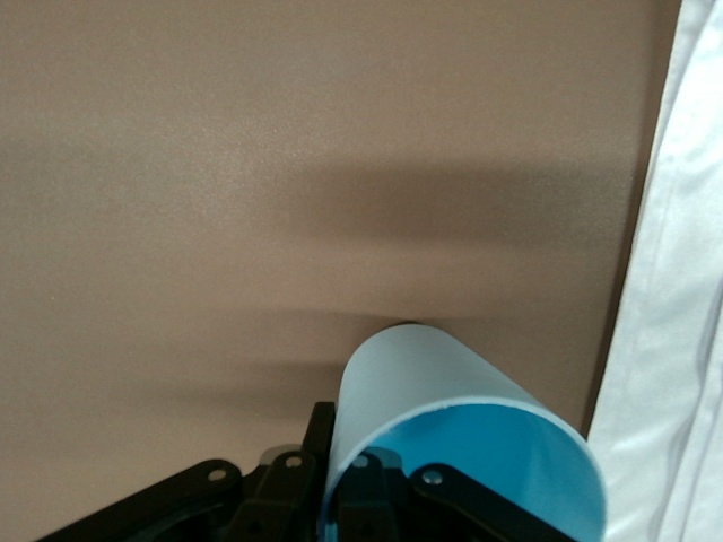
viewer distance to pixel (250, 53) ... 16.7 centimeters
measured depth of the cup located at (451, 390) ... 11.4 centimeters
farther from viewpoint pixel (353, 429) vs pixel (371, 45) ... pixel (371, 45)
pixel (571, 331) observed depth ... 18.8 centimeters
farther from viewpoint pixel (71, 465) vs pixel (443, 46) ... pixel (71, 465)
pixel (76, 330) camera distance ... 19.0 centimeters
